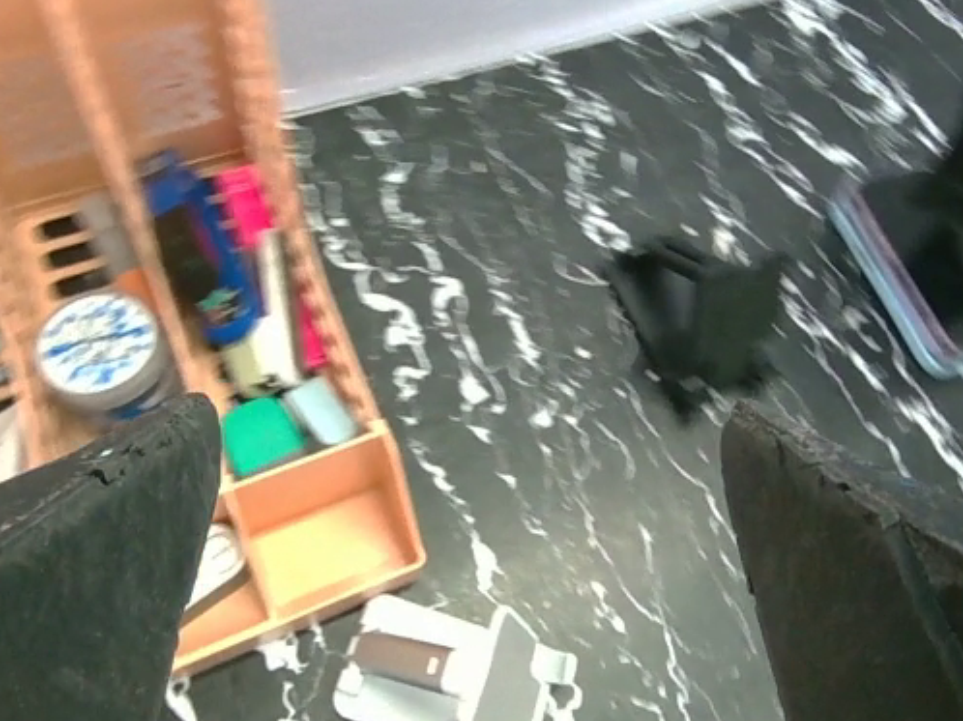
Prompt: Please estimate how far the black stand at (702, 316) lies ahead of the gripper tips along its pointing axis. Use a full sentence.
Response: The approach depth from the fingertips to the black stand is about 9.2 inches.

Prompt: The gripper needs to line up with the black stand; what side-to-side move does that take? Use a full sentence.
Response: The sideways correction needed to align the end effector with the black stand is 5.3 inches to the right.

